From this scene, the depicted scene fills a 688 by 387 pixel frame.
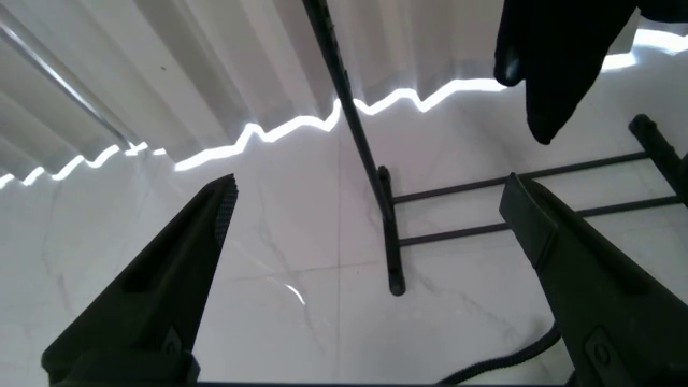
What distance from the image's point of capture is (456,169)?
98.4 cm

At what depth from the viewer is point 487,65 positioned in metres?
1.03

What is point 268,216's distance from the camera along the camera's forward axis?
1.06m

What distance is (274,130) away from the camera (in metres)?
1.23

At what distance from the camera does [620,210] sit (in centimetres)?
81.5

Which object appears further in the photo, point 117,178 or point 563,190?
point 117,178

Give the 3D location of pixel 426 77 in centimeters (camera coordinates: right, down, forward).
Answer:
(26.0, -36.5, 106.7)

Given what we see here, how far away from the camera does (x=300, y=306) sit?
2.913 ft

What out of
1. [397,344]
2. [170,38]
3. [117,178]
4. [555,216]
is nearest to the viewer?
[555,216]

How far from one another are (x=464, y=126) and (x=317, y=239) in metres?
0.55

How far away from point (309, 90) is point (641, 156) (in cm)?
93.1

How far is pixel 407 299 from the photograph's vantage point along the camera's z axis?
0.83 meters

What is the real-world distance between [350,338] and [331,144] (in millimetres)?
599

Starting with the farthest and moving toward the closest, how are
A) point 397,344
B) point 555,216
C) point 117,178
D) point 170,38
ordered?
point 117,178 → point 170,38 → point 397,344 → point 555,216

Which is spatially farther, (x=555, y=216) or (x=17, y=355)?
(x=17, y=355)

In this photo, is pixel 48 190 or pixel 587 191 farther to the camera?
pixel 48 190

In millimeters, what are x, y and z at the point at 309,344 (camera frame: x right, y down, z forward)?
(-78, 355, 834)

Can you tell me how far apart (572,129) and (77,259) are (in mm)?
1605

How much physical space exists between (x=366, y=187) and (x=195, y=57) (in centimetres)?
64.6

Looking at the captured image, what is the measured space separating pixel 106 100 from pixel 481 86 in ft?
4.03

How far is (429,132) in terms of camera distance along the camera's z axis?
3.498 feet

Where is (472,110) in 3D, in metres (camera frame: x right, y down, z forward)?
(0.400, -0.265, 1.062)

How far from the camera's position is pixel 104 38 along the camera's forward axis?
0.96 meters
